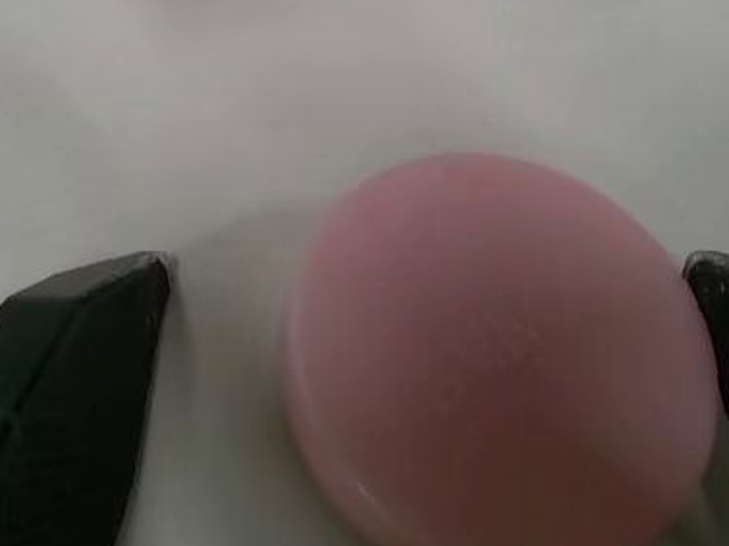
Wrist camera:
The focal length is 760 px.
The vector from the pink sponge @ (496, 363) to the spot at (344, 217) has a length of 0.026 m.
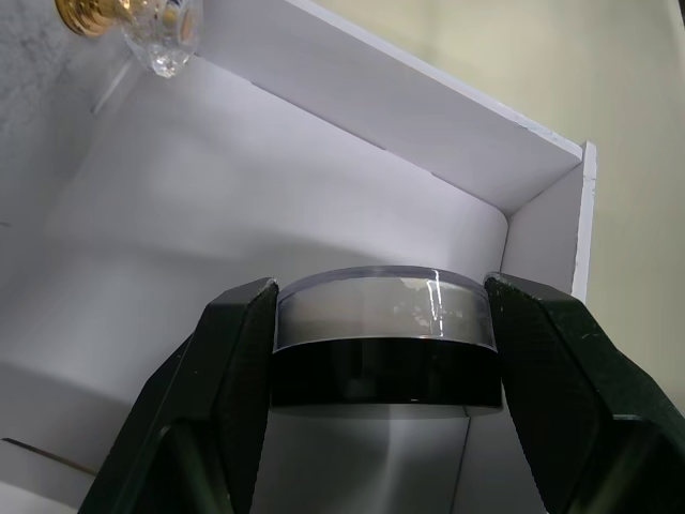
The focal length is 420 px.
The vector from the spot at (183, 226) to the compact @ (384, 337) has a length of 0.089 m.
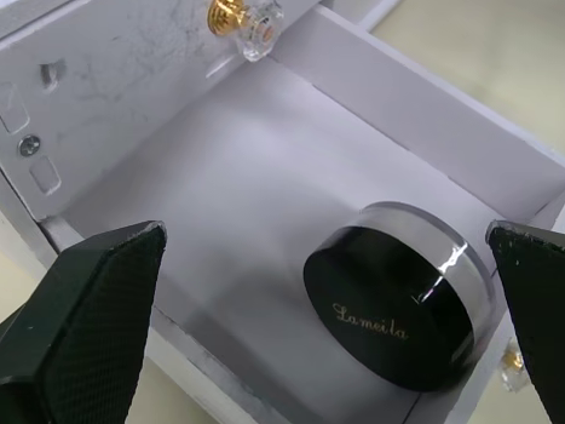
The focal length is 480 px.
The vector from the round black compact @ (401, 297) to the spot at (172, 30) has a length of 0.095 m.
